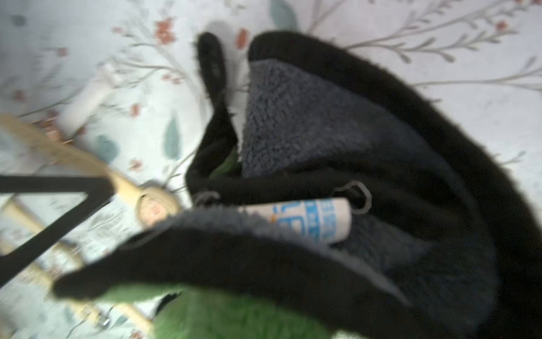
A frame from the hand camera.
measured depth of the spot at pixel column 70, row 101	14.2 centimetres
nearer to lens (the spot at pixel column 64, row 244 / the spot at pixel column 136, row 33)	the spot at pixel column 136, row 33
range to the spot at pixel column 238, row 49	11.0 centimetres
